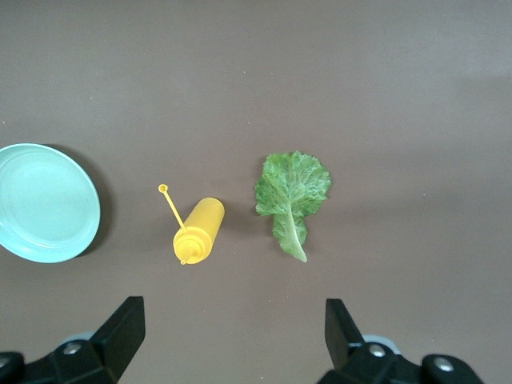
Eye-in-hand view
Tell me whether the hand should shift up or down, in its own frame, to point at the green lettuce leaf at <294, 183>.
up
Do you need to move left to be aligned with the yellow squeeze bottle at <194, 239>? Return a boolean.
True
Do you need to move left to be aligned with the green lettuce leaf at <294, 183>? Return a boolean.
False
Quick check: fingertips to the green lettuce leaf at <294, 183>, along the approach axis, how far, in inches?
12.7
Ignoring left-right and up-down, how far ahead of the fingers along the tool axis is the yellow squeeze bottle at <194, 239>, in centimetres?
19.9
